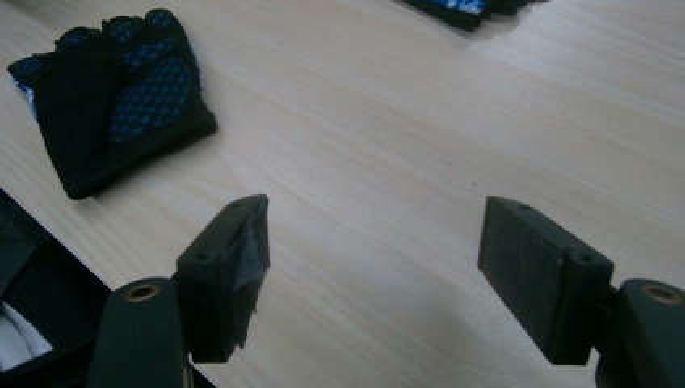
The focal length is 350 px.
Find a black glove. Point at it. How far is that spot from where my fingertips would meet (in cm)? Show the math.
Where the fingertips would meet: at (369, 214), depth: about 11.2 cm
Black glove: at (112, 88), depth: about 17.5 cm
Forward = object depth - fingertip depth = 17.5 - 11.2 = 6.3 cm
Right of the fingertips: about -12.4 cm
Down from the fingertips: about -6.0 cm
Total distance = sqrt(forward^2 + right^2 + down^2) = sqrt(6.3^2 + (-12.4)^2 + (-6.0)^2) = 15.1 cm
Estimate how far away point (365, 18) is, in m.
0.20
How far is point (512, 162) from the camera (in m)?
0.15
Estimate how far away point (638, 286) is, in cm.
6.2
